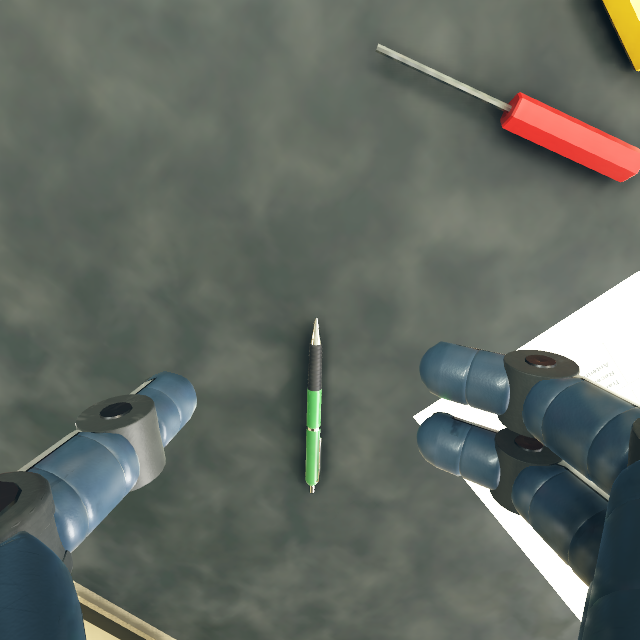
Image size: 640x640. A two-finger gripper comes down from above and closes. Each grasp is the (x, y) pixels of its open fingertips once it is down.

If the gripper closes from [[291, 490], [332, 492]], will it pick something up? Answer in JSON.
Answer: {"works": false, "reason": "off_balance"}

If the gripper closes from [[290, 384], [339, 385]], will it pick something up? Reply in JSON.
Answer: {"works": true}

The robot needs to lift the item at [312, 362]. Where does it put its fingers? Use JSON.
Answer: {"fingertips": [[292, 409], [336, 411]]}

